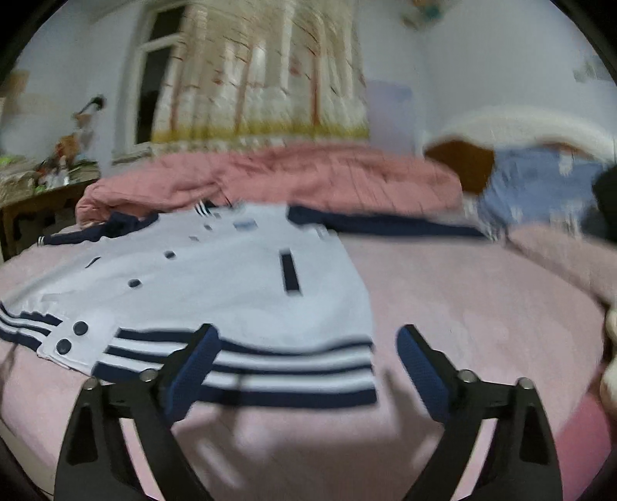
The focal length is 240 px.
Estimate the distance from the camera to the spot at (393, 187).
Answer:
Around 81.3 cm
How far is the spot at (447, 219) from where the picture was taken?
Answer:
Around 71.3 cm
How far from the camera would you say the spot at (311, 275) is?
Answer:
Around 30.7 cm
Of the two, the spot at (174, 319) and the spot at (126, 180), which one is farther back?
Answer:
The spot at (126, 180)
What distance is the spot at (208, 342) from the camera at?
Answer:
Around 9.5 cm
